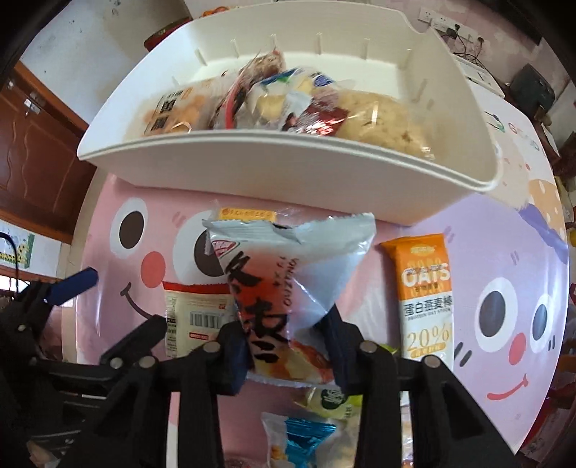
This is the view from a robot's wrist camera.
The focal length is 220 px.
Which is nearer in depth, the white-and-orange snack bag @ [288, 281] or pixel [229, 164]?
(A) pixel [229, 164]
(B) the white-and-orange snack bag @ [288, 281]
(B) the white-and-orange snack bag @ [288, 281]
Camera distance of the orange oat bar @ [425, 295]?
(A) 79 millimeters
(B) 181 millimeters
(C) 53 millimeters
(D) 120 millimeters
(D) 120 millimeters
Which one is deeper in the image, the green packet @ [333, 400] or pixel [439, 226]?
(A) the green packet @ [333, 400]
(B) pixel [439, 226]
(B) pixel [439, 226]
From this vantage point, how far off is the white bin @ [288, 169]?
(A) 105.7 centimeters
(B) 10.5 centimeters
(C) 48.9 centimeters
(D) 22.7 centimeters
(B) 10.5 centimeters
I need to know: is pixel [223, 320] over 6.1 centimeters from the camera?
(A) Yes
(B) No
(A) Yes
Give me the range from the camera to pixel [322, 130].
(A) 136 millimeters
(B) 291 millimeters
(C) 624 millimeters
(A) 136 millimeters
